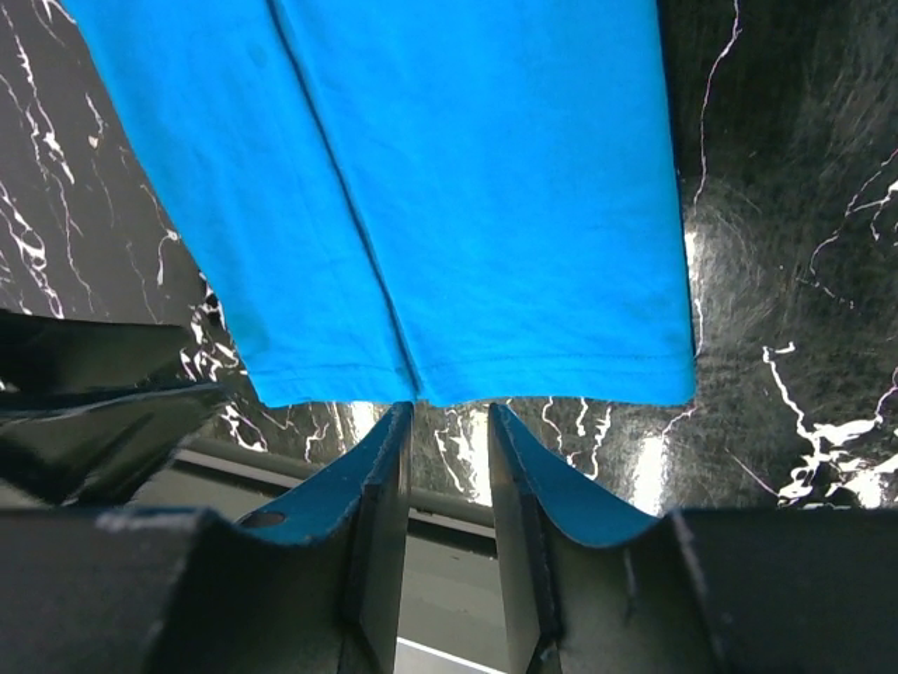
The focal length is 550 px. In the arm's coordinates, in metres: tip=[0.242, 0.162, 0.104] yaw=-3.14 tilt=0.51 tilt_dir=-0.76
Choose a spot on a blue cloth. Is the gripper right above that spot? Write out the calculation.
Blue cloth: pixel (418, 195)
Spot straight below the gripper: (534, 286)
Gap right in the image ~ -0.049 m
Gap up in the image ~ 0.033 m
Image right, in the arm's axes = (cos(yaw), sin(yaw)) = (cos(-3.14), sin(-3.14)) = (-1.000, -0.002)
Image up, in the arm's axes = (-sin(yaw), cos(yaw)) = (0.002, -1.000)
Move = gap right * image right + gap up * image up = -0.049 * (-1.000, -0.002) + 0.033 * (0.002, -1.000) = (0.049, -0.033) m
New position = tip + move = (0.242, 0.162) + (0.049, -0.033) = (0.291, 0.129) m
Length of the move = sqrt(0.049**2 + (-0.033)**2) = 0.059 m
Lined up (within 0.02 m)? 0.059 >= 0.02, so no
